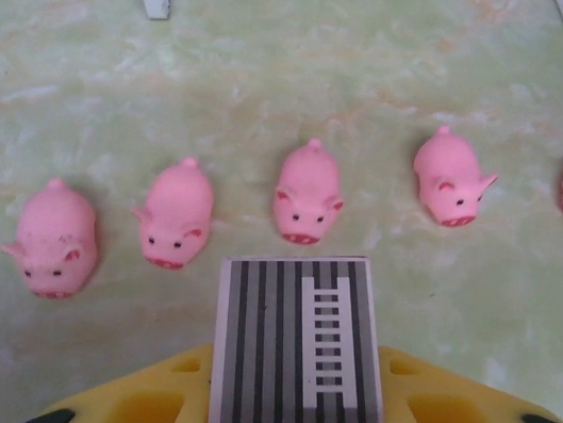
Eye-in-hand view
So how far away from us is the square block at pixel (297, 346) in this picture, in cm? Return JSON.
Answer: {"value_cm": 6.6}
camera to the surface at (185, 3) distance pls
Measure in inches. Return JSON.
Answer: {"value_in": 10.4}
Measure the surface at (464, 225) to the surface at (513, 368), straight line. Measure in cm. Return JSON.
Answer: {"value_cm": 7.3}
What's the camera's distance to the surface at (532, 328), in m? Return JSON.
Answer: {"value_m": 0.201}
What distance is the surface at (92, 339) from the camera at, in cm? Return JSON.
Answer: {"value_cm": 18.3}
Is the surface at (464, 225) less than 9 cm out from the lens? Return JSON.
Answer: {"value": false}
